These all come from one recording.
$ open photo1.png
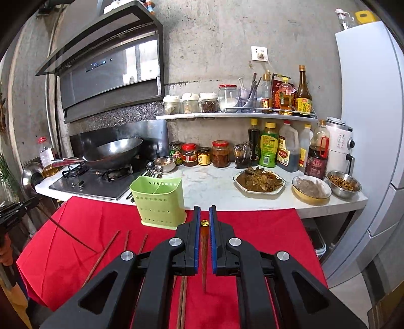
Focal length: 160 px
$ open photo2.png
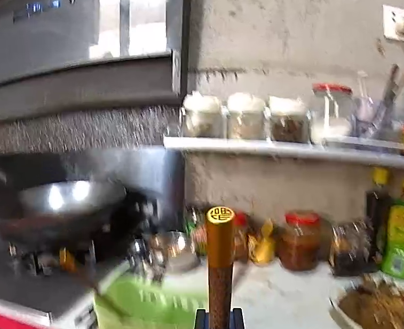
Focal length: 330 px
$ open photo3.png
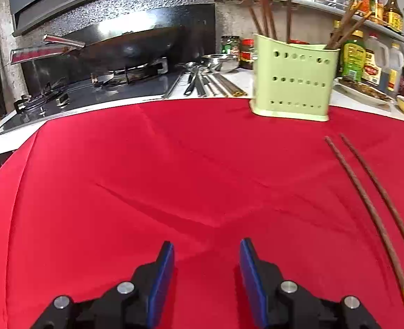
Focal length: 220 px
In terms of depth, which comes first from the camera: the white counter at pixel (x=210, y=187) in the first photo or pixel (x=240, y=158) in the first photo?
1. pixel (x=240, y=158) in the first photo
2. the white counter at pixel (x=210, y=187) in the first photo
2. the white counter at pixel (x=210, y=187) in the first photo
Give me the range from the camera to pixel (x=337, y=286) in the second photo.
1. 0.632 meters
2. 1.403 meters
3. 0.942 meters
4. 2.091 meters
1. 0.632 meters
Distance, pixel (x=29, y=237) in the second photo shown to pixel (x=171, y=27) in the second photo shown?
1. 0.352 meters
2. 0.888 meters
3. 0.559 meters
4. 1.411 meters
3. 0.559 meters
